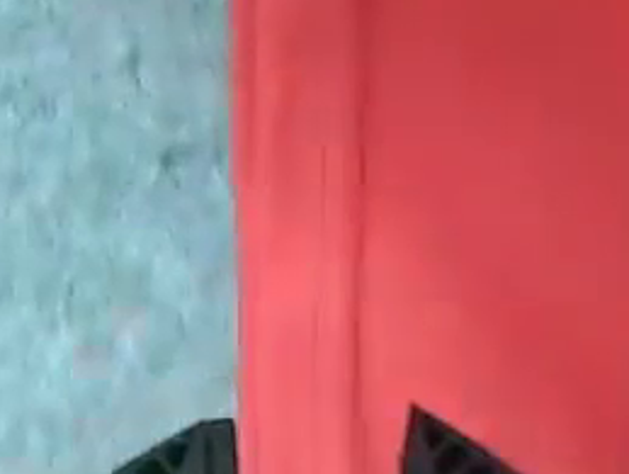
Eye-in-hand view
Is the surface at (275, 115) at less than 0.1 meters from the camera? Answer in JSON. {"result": false}
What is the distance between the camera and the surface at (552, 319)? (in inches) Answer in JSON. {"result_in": 7.5}
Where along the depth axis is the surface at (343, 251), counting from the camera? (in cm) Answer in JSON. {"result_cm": 18.8}
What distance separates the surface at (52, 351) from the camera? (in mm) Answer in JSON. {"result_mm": 200}
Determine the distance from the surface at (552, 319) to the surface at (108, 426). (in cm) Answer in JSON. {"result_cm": 8.3}
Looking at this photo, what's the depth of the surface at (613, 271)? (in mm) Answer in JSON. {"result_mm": 191}
